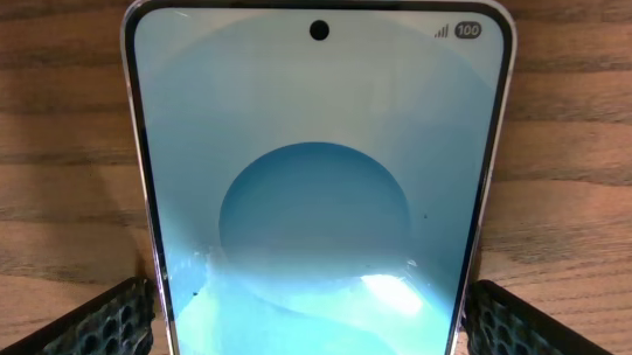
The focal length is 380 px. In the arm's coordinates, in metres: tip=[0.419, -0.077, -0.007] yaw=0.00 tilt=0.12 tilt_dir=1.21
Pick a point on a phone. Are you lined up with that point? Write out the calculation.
Phone: pixel (318, 98)
Spot straight below the gripper: (302, 302)
Offset right in the image ≈ 0.002 m
Offset up in the image ≈ 0.052 m
Image right, in the arm's axes = (cos(yaw), sin(yaw)) = (cos(0.00), sin(0.00)) = (1.000, 0.000)
Image up, in the arm's axes = (-sin(yaw), cos(yaw)) = (0.000, 1.000)
Move = offset right × image right + offset up × image up = 0.002 × (1.000, 0.000) + 0.052 × (0.000, 1.000) = (0.002, 0.052) m
New position = tip + move = (0.419, -0.077) + (0.002, 0.052) = (0.421, -0.025) m
Distance to move = √(0.002² + 0.052²) = 0.052 m
Lined up (within 0.02 m)? 0.052 ≥ 0.02, so no
